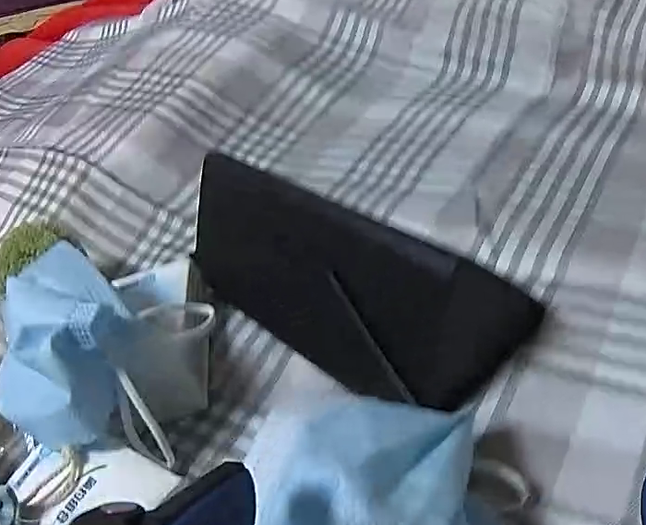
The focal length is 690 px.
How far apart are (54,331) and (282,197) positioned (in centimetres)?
10.7

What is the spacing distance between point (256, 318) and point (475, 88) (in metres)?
0.23

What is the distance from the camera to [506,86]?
0.43 m

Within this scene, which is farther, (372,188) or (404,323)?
(372,188)

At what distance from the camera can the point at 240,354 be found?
296mm

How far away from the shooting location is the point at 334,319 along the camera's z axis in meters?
0.26

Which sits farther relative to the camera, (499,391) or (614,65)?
(614,65)

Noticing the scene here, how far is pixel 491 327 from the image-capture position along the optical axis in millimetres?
235

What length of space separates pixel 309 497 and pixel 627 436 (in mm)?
115

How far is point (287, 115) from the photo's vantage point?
0.45 metres

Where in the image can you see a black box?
[353, 296]

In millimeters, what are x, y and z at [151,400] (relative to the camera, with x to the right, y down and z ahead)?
(-67, 51, 255)

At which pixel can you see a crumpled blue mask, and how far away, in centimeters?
(399,516), 15.7 centimeters

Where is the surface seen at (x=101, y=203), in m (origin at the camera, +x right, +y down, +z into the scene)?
(-0.132, -0.035, 0.393)

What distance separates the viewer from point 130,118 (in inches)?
16.86

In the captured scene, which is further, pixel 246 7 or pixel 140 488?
pixel 246 7

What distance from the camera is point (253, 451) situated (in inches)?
7.26

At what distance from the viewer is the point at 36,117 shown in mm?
493

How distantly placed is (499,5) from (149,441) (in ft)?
1.16
